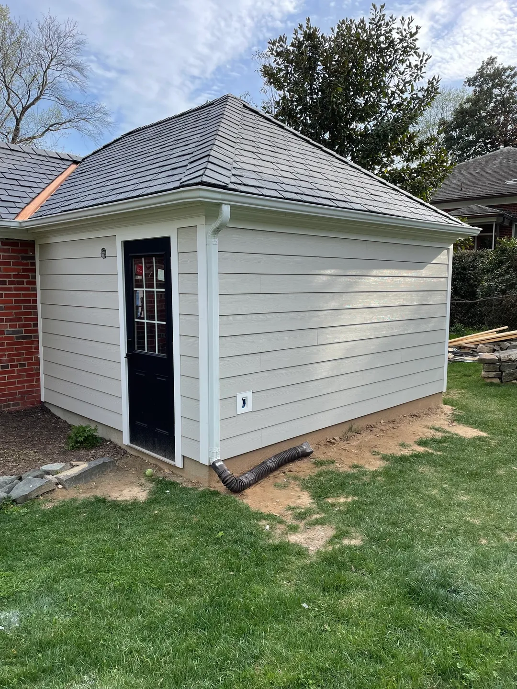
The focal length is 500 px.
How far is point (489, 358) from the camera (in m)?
9.297
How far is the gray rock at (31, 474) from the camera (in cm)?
480.5
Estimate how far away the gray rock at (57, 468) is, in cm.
495.7
